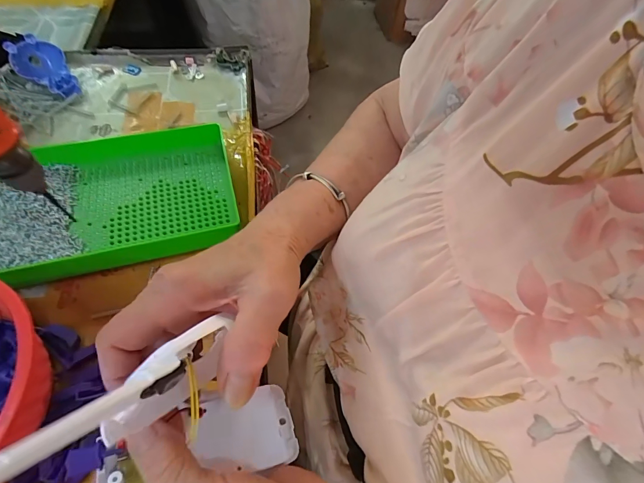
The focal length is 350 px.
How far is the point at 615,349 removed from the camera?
0.131m

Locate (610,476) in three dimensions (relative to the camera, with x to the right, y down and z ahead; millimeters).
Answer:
(98, 80, 122)

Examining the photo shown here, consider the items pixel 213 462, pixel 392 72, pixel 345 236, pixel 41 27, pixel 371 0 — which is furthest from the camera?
pixel 371 0

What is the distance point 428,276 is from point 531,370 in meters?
0.060

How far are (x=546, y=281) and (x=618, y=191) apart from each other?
4.3 centimetres

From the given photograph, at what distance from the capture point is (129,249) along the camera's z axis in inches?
12.33

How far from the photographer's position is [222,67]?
0.509m

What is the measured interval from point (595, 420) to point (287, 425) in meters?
0.172

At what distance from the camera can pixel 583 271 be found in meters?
0.145

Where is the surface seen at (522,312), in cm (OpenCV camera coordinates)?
(8.8, 3.1, 15.8)

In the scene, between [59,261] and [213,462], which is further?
[59,261]

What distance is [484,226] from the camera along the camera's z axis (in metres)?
0.172

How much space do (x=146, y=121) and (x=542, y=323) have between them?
47.3 cm

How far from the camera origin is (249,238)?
0.727ft

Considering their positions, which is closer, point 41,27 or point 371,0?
point 41,27

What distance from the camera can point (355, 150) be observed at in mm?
317

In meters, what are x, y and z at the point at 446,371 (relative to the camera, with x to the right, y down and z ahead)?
(0.062, 0.064, 0.177)

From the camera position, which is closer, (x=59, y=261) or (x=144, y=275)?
(x=59, y=261)

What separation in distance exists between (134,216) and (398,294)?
288 millimetres

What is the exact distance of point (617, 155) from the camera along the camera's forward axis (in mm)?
137

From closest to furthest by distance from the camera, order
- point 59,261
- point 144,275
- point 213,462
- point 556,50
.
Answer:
point 556,50 → point 213,462 → point 59,261 → point 144,275

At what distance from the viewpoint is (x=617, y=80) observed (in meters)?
0.139
